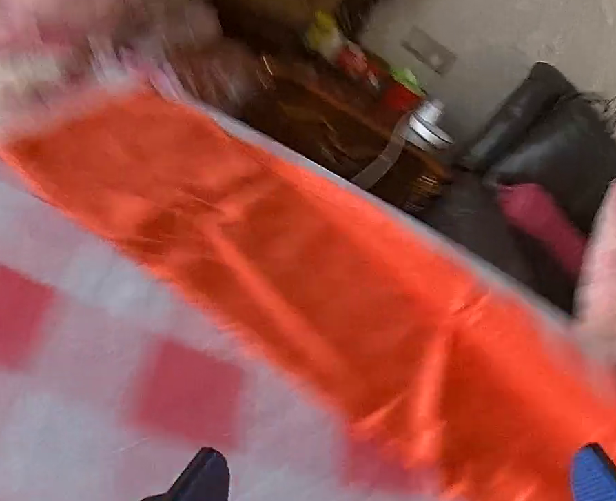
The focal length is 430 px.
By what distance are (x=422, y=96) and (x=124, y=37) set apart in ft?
2.713

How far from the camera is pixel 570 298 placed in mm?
894

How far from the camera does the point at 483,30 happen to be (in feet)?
3.856

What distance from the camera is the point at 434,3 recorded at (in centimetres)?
116.5

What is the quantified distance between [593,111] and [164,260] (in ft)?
4.137

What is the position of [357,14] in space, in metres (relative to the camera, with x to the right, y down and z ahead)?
(0.109, -0.742, 1.187)

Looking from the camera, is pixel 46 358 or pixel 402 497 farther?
pixel 402 497

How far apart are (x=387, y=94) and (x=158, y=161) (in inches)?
38.21

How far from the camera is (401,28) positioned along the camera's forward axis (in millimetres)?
1235

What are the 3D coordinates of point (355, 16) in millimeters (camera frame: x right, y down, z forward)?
(104, -737, 1190)

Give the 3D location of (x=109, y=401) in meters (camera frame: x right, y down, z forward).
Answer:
(-0.093, 0.062, 0.171)

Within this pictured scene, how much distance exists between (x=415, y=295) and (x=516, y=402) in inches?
4.91

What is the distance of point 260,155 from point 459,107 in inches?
46.20

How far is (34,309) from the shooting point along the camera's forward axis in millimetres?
181

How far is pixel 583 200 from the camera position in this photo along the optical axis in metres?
1.001

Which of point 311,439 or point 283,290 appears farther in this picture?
point 283,290

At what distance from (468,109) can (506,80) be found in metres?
0.165

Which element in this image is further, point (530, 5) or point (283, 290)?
point (530, 5)

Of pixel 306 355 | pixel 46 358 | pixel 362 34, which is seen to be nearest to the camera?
pixel 46 358

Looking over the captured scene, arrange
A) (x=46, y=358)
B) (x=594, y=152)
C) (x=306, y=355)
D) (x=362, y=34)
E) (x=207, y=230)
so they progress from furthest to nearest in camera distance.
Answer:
(x=362, y=34) → (x=594, y=152) → (x=207, y=230) → (x=306, y=355) → (x=46, y=358)

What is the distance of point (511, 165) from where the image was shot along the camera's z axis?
1.081 m

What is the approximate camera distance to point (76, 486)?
136 millimetres

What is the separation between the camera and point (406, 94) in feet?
3.723
